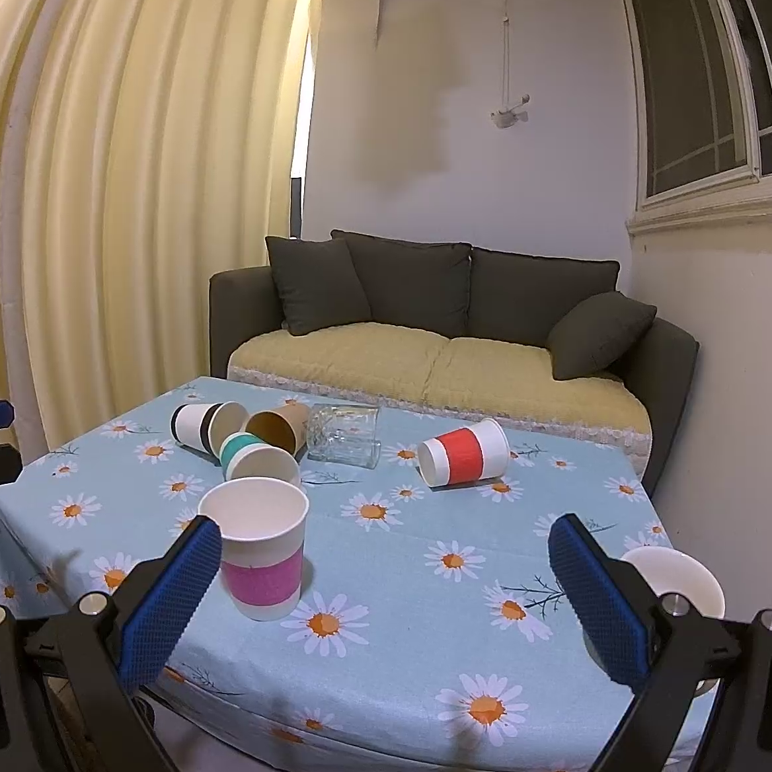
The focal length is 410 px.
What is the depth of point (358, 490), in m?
0.451
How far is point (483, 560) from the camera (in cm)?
34.9
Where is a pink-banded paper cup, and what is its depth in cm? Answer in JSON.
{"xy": [260, 513], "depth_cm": 26.8}
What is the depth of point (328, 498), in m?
0.432
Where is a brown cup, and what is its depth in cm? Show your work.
Position in the image: (281, 427)
Endpoints: (262, 411), (305, 433)
Apparent size = √((305 - 262)² + (433 - 411)²) = 48 px
True size ≈ 5.9 cm
Depth = focal length · true size / apparent size = 410 · 5.9 / 48 = 50.4 cm
